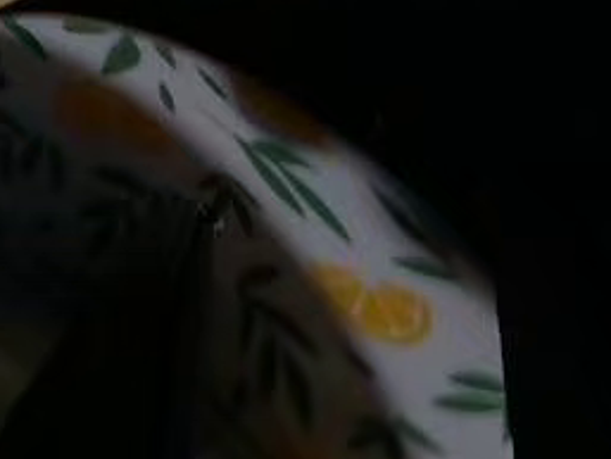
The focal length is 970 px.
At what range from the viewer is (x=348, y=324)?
158mm

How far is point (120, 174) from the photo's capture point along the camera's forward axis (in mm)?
180

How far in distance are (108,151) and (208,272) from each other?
74mm

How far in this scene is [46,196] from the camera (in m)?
0.19

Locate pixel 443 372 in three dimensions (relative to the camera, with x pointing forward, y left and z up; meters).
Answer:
(0.147, -0.020, -0.021)

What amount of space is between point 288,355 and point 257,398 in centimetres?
1.5

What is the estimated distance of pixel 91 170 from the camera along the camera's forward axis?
18.3 cm

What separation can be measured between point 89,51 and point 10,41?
21 millimetres

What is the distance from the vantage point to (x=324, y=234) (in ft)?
0.49

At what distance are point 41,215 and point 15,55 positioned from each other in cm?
3.3

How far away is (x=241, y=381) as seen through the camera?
18.5 cm

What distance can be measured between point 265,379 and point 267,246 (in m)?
0.03

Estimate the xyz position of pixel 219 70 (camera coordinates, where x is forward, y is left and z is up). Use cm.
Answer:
(14.2, 1.3, 2.4)

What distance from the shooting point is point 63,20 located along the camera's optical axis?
160mm

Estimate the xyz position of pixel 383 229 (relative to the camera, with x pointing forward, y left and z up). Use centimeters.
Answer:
(14.3, -1.1, 0.0)

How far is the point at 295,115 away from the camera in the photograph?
13.9 centimetres

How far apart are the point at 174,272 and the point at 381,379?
2.99 inches

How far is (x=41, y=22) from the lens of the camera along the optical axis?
0.534 feet
